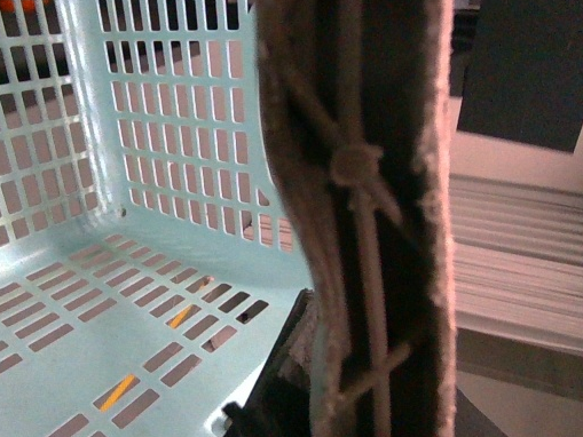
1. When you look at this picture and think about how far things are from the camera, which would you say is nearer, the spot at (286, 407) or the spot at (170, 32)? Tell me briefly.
The spot at (286, 407) is in front.
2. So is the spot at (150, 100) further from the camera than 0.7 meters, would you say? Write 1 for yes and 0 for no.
0
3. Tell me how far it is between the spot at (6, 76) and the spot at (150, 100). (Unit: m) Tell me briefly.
Somewhere around 0.093 meters.
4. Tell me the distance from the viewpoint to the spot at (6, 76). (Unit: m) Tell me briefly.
About 0.294 meters.
